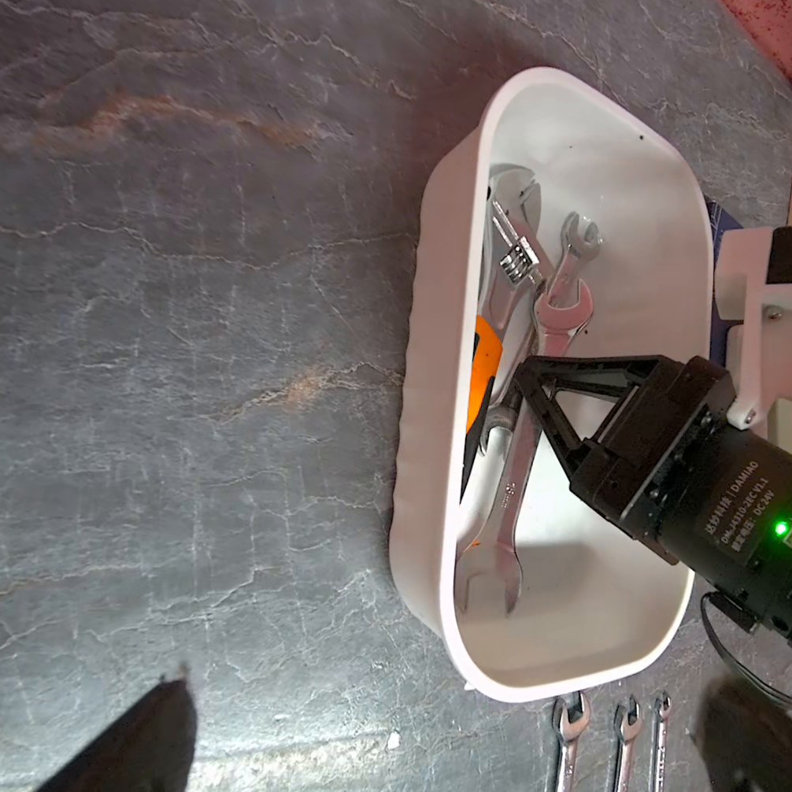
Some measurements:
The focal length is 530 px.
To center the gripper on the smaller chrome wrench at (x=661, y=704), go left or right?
Confirmed: right.
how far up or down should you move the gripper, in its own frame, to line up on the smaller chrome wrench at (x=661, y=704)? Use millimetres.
Go 258 millimetres down.
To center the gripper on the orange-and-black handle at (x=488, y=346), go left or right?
Confirmed: right.
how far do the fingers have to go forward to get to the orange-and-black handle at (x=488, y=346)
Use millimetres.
Approx. 195 millimetres.
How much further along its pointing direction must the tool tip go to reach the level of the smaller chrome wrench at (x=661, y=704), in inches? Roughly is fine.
About 7 inches along the axis.
